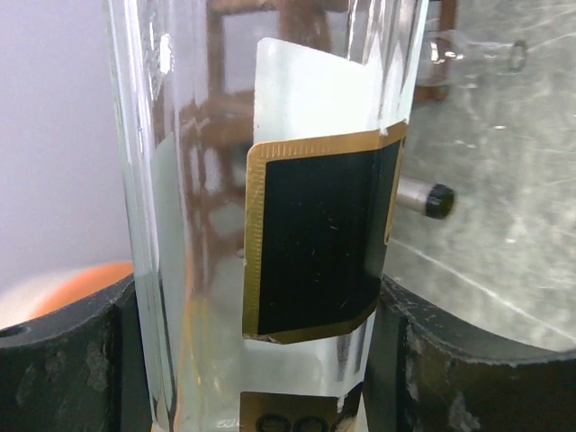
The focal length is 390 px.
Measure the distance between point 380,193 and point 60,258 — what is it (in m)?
0.527

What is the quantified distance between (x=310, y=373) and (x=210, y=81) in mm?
72

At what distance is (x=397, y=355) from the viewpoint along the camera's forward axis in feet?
0.300

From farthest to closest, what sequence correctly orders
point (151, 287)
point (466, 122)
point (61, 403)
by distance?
point (466, 122), point (151, 287), point (61, 403)

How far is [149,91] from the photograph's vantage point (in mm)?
74

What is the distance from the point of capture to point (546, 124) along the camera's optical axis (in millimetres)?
371

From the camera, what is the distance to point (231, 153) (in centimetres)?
7.8

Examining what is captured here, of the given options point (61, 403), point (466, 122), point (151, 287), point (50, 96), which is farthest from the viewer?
point (50, 96)

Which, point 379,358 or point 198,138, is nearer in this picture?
point 198,138

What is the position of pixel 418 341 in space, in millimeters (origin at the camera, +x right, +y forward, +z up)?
(26, 77, -25)

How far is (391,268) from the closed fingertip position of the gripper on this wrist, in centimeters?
28.6

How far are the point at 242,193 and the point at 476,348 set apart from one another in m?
0.052

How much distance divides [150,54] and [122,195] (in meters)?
0.530

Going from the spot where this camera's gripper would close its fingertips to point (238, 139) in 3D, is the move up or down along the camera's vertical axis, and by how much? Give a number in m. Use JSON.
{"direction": "up", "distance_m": 0.034}

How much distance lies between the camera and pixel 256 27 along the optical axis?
0.073m

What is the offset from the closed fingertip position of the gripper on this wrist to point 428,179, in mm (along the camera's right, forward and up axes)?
(163, 279, 58)

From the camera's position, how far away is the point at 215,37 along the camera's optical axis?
2.86 inches

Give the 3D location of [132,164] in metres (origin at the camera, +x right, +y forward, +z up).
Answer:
(-0.033, 0.082, 0.011)

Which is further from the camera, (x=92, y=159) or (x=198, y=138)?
(x=92, y=159)

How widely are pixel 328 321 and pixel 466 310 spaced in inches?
11.56

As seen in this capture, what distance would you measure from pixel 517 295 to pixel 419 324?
28.8 centimetres

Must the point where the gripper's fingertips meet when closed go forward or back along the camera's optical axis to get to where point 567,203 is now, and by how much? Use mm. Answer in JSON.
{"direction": "forward", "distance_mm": 179}

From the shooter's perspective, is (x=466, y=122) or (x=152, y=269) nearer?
(x=152, y=269)

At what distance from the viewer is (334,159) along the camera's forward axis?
8.1 centimetres

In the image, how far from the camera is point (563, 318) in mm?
294

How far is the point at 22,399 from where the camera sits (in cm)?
6.0

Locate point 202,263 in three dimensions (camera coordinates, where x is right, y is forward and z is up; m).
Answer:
(-0.019, 0.085, -0.010)
